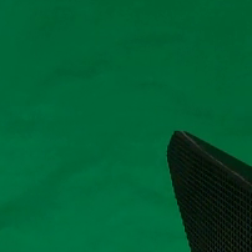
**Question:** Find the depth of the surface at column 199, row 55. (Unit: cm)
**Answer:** Approximately 34.7 centimeters.

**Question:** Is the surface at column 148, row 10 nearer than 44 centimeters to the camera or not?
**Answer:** Yes

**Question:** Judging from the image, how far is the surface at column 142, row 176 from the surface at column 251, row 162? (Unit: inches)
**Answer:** roughly 2.9 inches

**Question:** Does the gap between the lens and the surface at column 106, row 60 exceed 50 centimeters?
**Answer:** No

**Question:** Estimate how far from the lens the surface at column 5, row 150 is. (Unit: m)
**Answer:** The depth is 0.368 meters.

